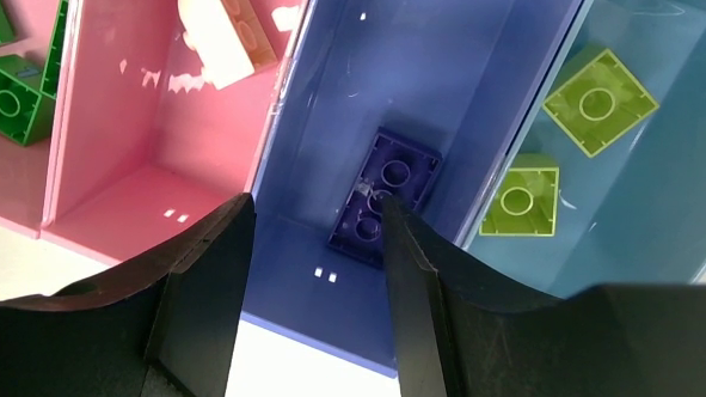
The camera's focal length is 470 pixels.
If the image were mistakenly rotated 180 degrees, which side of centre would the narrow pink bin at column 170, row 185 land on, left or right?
right
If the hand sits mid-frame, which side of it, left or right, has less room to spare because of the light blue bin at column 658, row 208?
right
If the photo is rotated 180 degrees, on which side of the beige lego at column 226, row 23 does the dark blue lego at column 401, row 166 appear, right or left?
left
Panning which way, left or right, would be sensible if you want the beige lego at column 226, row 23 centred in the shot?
left
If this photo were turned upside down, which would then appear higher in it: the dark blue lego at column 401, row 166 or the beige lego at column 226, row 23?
the dark blue lego
